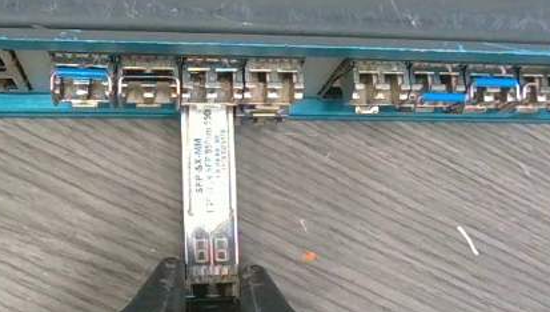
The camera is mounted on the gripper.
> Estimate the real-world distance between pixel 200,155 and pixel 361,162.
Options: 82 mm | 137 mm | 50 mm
50 mm
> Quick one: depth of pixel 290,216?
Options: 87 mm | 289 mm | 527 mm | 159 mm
159 mm
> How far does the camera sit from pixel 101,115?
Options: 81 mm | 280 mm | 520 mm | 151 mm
151 mm
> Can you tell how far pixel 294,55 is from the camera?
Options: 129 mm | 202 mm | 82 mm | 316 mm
129 mm
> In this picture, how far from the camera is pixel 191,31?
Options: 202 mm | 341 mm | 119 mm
119 mm
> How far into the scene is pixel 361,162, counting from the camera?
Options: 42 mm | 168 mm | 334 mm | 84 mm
168 mm
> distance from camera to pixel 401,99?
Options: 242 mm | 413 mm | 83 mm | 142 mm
142 mm
